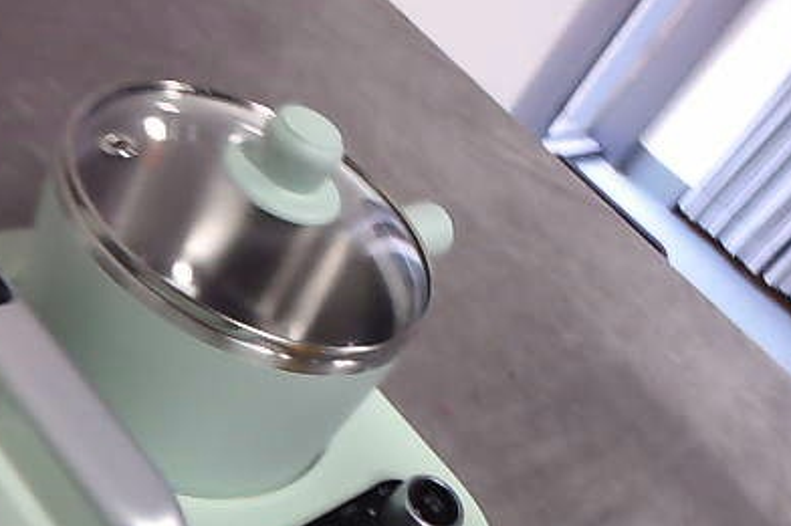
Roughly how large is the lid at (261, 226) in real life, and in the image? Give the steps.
Actual size ≈ 15.2 cm
Edges: (78, 113), (414, 321)
Apparent size = √((414 − 78)² + (321 − 113)²) = 395 px
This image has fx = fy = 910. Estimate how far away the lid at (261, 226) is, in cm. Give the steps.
Distance from the camera = focal length × actual size ÷ apparent size = 910 × 15.2 ÷ 395 = 35.0 cm
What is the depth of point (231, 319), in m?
0.306
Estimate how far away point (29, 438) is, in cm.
29.3
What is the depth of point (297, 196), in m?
0.344
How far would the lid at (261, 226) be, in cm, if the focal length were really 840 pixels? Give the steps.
Distance from the camera = focal length × actual size ÷ apparent size = 840 × 15.2 ÷ 395 = 32.3 cm
